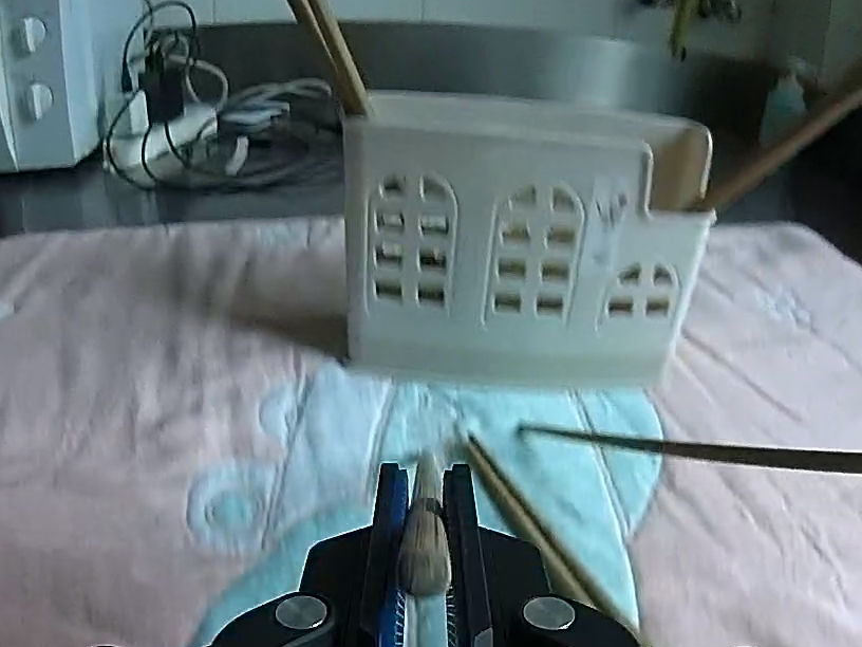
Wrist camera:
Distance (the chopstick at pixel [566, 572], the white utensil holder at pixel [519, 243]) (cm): 15
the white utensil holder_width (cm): 19
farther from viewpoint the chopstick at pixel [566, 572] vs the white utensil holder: white utensil holder
